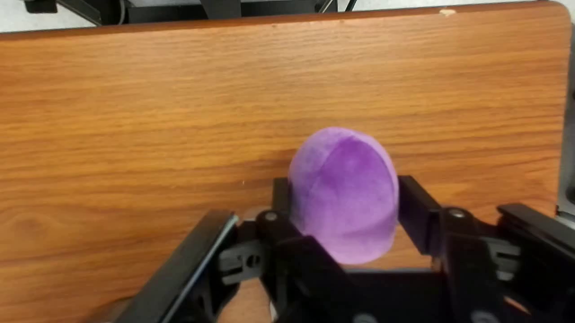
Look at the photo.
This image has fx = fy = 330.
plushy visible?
Yes.
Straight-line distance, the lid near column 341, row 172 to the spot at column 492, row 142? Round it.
Not in frame.
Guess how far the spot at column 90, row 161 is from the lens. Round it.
22 centimeters.
